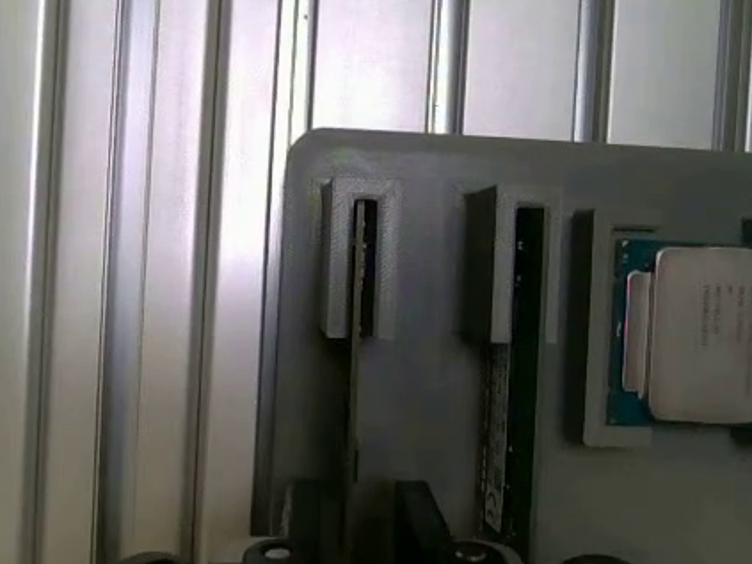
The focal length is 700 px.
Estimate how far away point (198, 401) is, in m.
0.182
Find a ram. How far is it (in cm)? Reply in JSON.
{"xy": [354, 372], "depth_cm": 15.6}
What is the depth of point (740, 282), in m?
0.168
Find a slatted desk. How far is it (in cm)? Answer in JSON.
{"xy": [8, 298], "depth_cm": 17.6}
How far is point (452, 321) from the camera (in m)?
0.175
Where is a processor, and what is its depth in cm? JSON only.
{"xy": [720, 333], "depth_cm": 16.8}
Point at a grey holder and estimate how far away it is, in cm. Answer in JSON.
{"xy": [425, 191], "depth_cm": 17.5}
